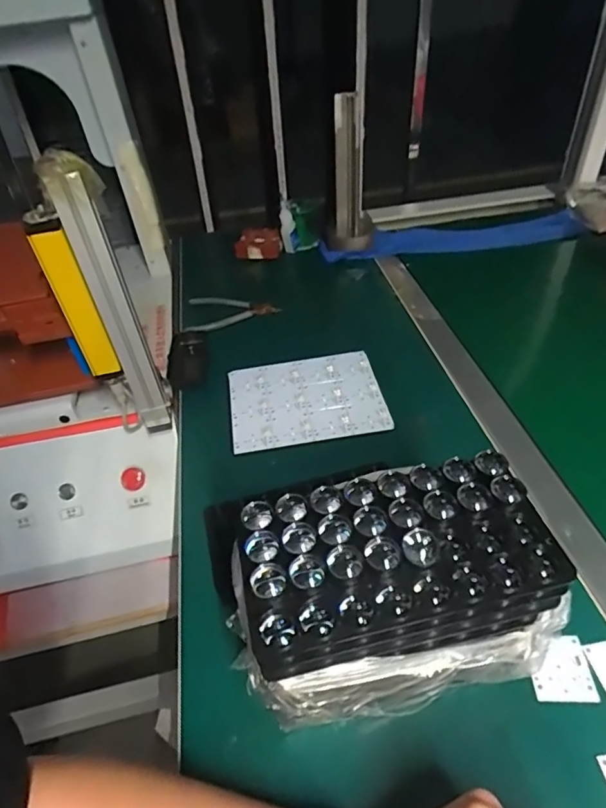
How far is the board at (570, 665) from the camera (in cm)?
38.5
